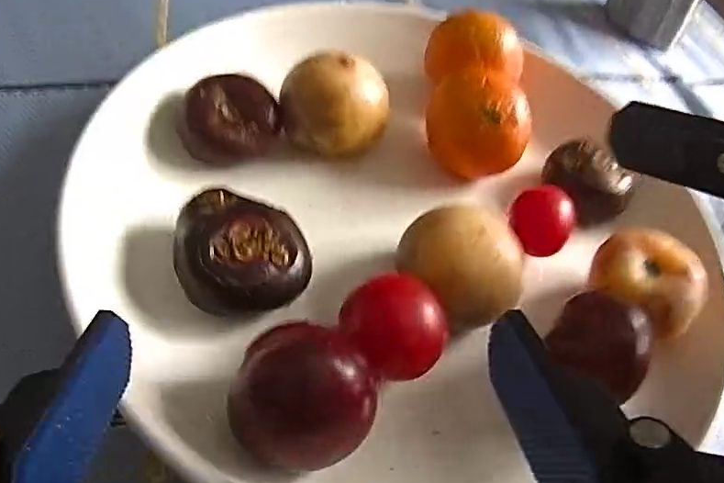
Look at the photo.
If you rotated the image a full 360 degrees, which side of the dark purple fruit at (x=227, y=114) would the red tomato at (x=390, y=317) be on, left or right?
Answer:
right
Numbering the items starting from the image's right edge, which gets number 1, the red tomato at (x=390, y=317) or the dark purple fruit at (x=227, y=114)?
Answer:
the red tomato
